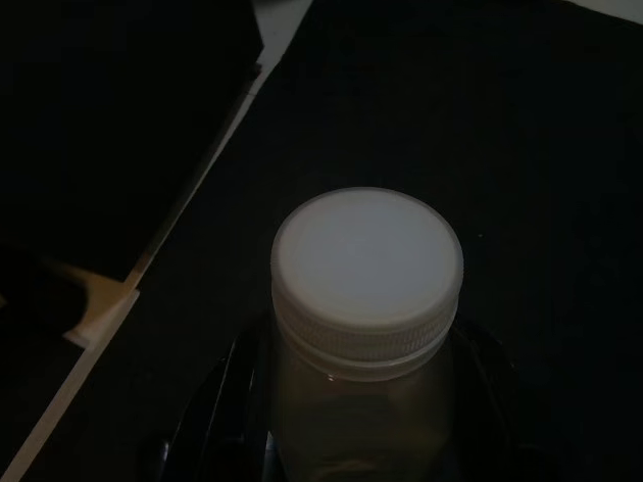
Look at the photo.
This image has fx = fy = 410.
By my estimate, the spot at (417, 418) is 3.2 inches from the camera.
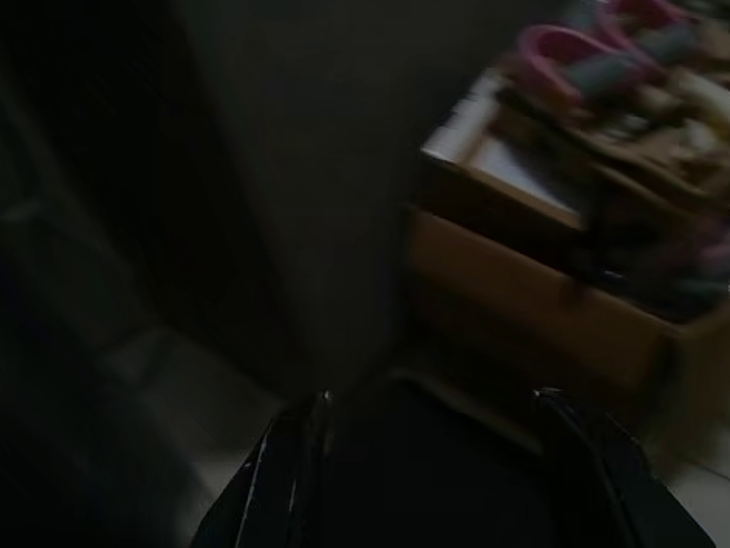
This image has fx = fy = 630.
By my estimate, the spot at (228, 502) is 3.1 inches from the camera.
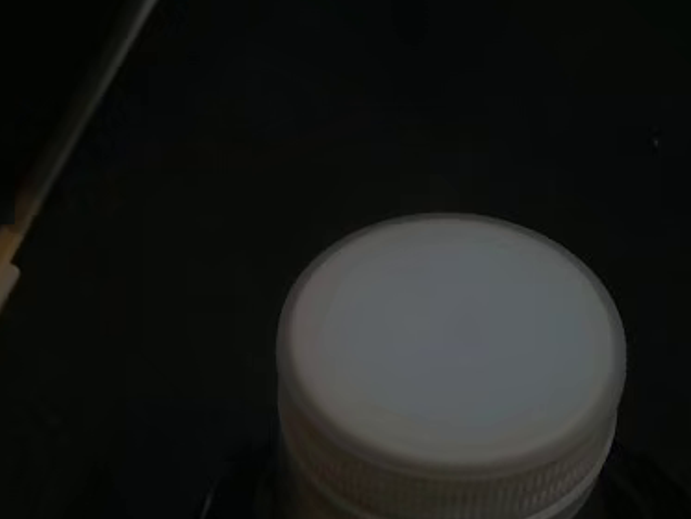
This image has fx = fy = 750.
By my estimate, the bottle at (436, 482) is 2.4 inches from the camera.
